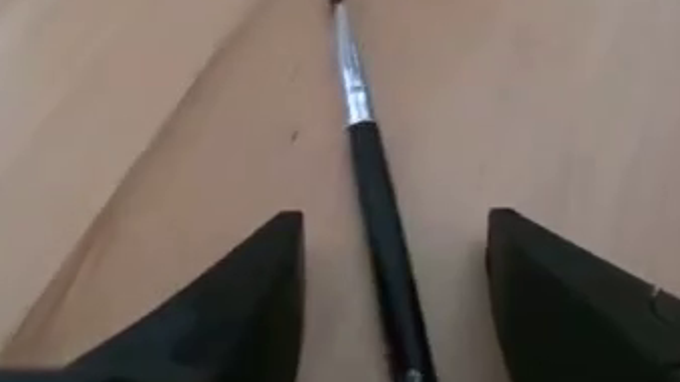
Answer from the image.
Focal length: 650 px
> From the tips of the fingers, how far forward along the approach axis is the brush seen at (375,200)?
0.7 centimetres
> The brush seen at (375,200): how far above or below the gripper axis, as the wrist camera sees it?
up 0.5 centimetres
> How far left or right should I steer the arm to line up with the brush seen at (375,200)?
left 0.4 centimetres
